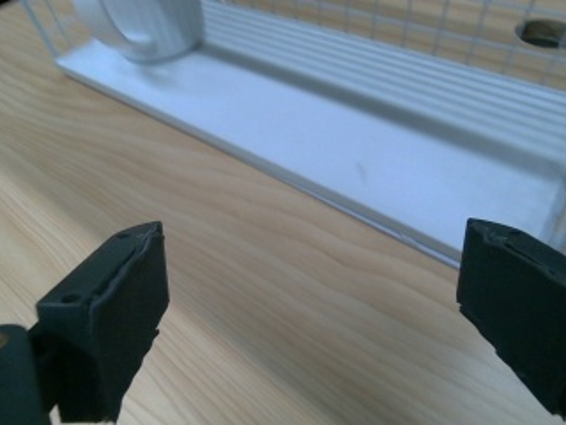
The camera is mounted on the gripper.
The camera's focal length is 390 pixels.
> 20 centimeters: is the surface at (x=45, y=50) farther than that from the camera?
Yes.
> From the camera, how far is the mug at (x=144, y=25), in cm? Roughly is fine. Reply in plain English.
29 centimeters, roughly.
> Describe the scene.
Two black gripper fingers are spread apart over a light wood-grain surface. Beyond them is a long white tray or rack with a ridged section and a wire grid along its back. A white mug, partly cut off by the top of the photo, stands at the left end of it.
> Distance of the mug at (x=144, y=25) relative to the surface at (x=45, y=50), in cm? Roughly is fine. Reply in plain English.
Around 16 centimeters, point to point.
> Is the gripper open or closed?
The gripper is open, with a wide gap between its black fingers.
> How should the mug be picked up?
Gently, by its handle or rim.
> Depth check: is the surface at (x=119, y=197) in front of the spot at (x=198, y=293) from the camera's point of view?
No.
